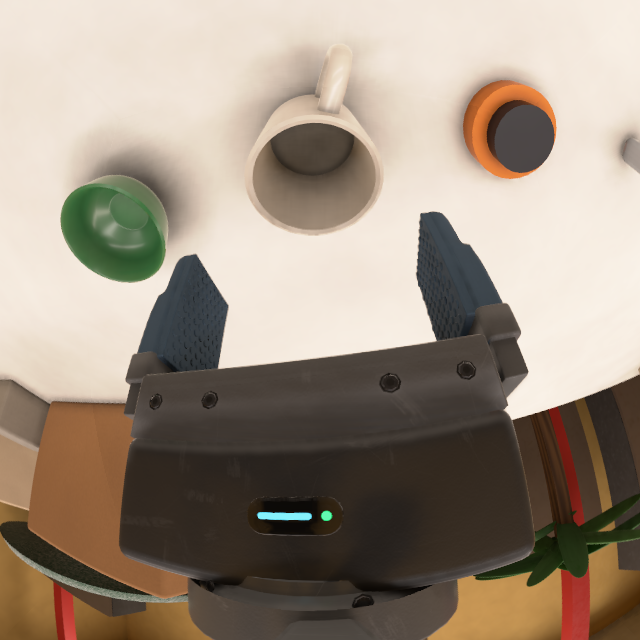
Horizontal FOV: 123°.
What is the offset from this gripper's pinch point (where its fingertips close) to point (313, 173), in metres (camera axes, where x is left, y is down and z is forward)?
(0.001, -0.083, 0.071)

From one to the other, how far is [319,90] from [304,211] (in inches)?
3.06

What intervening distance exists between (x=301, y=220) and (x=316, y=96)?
80 millimetres

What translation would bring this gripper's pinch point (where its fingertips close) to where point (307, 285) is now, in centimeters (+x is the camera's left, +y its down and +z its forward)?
(0.9, -1.1, 17.6)

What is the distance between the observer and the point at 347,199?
0.17 m

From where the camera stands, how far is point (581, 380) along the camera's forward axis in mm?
646

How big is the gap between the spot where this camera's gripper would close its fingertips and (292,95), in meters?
0.13

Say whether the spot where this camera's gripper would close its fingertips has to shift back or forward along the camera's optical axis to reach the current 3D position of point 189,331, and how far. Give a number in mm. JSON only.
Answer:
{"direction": "back", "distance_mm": 21}

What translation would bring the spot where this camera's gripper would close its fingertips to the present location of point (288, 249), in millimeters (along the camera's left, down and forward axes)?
(25, -40, 137)

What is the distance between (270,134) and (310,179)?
87 mm

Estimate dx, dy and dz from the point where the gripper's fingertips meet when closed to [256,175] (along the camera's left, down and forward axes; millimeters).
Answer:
(30, -52, 14)

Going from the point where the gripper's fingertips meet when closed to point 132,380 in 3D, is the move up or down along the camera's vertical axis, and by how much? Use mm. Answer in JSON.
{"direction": "down", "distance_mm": 45}

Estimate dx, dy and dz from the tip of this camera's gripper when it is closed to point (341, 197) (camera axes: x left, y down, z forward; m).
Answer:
(-0.017, -0.051, 0.044)

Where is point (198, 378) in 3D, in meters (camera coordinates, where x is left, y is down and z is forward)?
(0.032, 0.015, 0.072)

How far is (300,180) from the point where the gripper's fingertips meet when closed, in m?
0.10

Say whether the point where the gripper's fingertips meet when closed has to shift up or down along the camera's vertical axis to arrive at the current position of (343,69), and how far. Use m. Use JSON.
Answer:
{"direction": "up", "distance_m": 0.086}

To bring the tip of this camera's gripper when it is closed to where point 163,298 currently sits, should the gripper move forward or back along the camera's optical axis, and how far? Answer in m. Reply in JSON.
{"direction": "back", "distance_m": 0.024}

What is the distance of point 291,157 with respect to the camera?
0.19 metres

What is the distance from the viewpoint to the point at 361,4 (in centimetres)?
10.4

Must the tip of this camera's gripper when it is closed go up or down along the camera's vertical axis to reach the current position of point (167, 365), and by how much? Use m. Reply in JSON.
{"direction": "down", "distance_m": 0.041}
